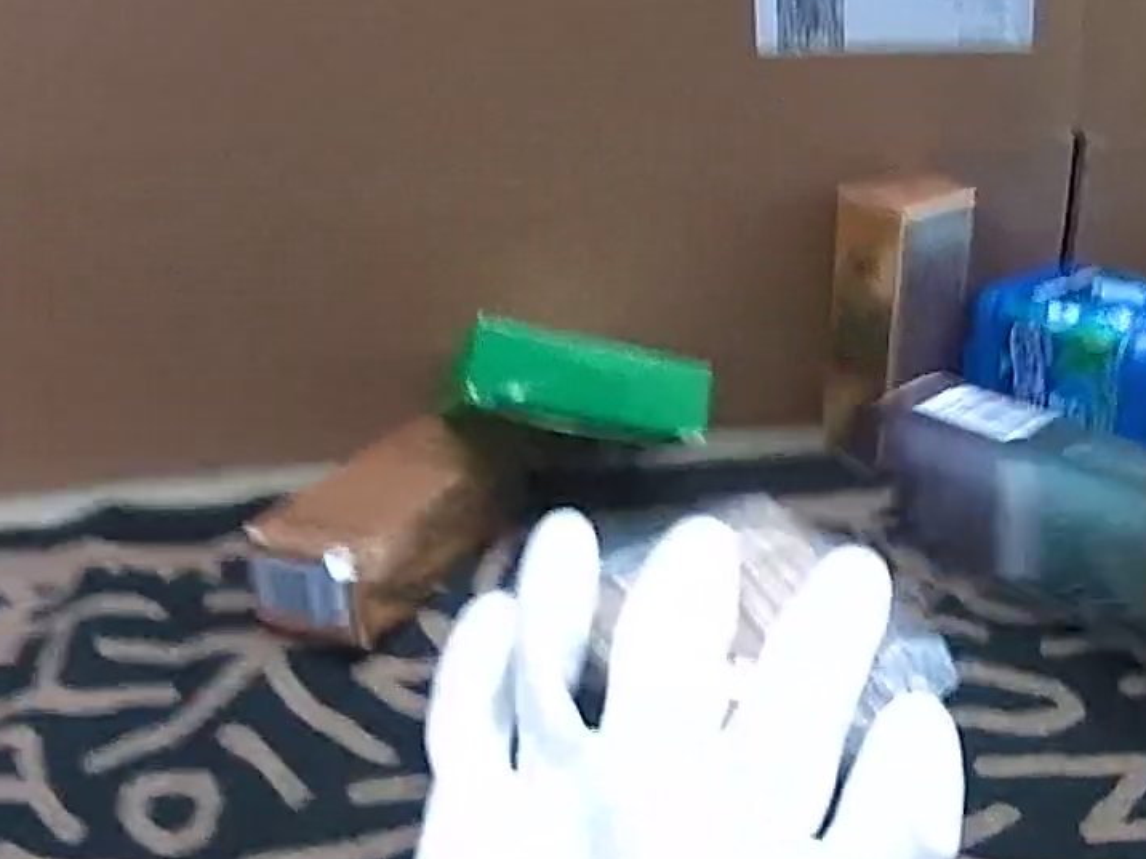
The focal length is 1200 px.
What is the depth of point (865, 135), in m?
0.303
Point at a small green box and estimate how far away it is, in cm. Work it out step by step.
Location: (593, 386)
Opposite edges: (458, 359), (709, 413)
Span in the image = √((709 − 458)² + (413 − 359)²) = 257 px
Real span ≈ 6.2 cm
Distance from the camera = focal length × real span ÷ span in the image = 1200 × 6.2 ÷ 257 = 28.9 cm
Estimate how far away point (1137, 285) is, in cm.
30.7
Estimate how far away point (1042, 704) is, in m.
0.247
